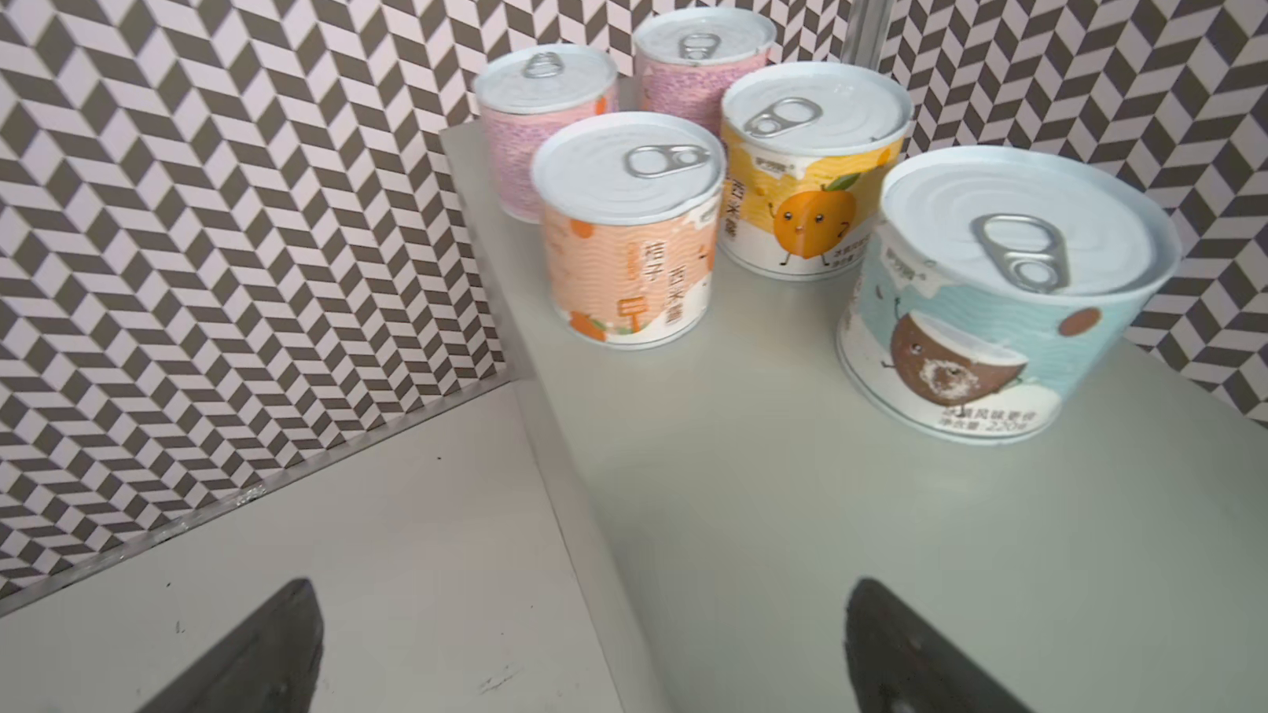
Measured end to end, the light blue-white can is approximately 97 mm.
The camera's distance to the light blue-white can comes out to 153 mm.
